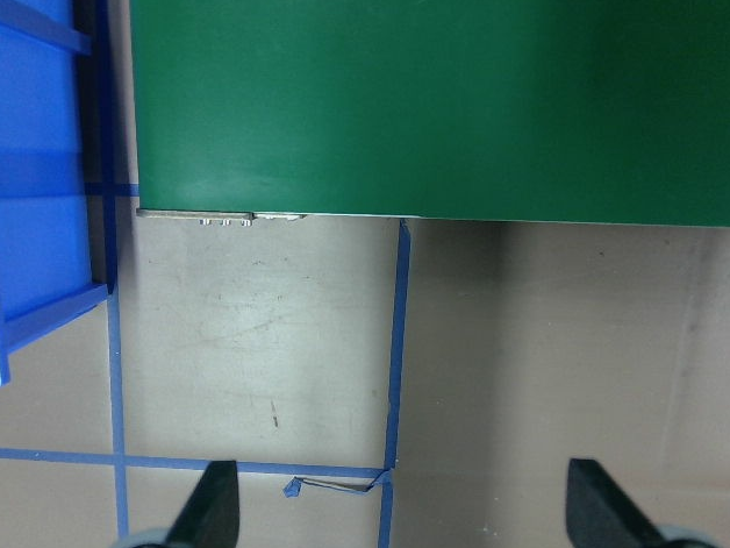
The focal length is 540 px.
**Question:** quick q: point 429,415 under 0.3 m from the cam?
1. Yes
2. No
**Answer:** 2

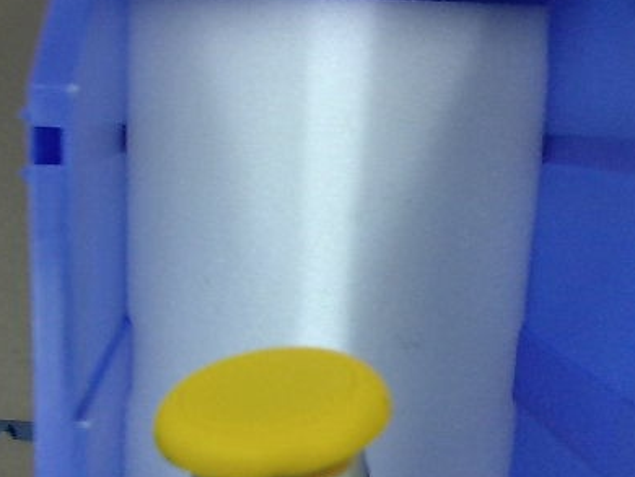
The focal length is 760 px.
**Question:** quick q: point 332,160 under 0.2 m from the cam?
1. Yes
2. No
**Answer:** 2

